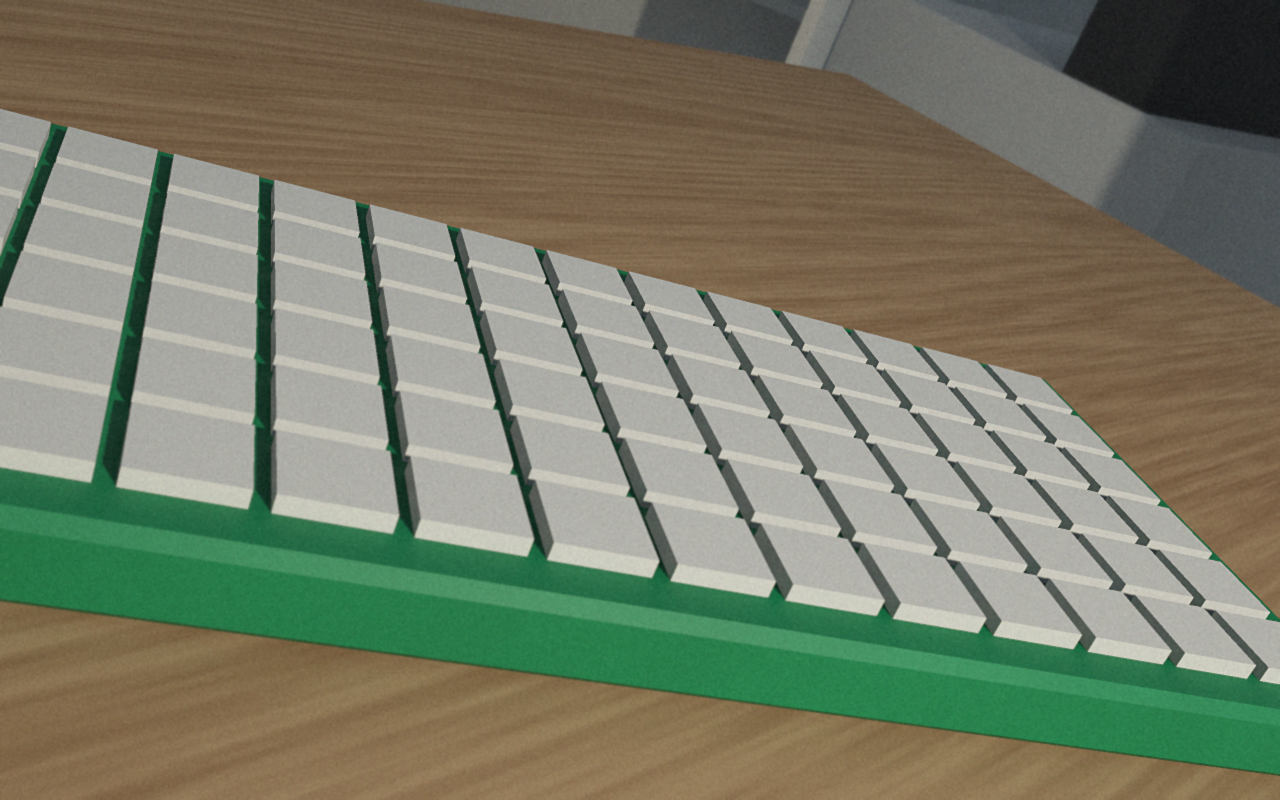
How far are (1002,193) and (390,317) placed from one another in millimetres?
443

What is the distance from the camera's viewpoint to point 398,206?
1.076ft

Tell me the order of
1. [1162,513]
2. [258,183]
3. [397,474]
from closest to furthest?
[397,474] → [258,183] → [1162,513]

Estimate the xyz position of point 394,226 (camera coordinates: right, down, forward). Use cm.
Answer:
(-4.8, -3.4, 26.9)

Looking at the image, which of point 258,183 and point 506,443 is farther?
point 258,183

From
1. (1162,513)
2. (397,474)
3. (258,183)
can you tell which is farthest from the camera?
(1162,513)

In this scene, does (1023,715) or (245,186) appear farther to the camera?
(245,186)

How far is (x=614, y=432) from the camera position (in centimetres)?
22.9

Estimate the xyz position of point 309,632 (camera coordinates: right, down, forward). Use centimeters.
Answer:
(-4.2, 3.0, 17.5)

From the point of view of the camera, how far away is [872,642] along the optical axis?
0.202 m

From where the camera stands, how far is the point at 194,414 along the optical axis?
0.603ft

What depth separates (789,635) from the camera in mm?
196

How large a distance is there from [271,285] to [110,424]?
0.189ft

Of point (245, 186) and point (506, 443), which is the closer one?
point (506, 443)

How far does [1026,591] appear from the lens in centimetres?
22.9

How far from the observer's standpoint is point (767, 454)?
23.9 cm

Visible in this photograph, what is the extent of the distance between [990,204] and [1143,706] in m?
0.395

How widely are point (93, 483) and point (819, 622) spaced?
10.2 centimetres

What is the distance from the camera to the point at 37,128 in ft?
0.813

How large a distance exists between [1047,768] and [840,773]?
4.2 cm

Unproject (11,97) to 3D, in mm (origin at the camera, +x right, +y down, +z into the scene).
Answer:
(-138, -67, 301)

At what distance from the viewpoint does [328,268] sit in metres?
0.242

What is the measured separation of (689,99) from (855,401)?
0.301 meters
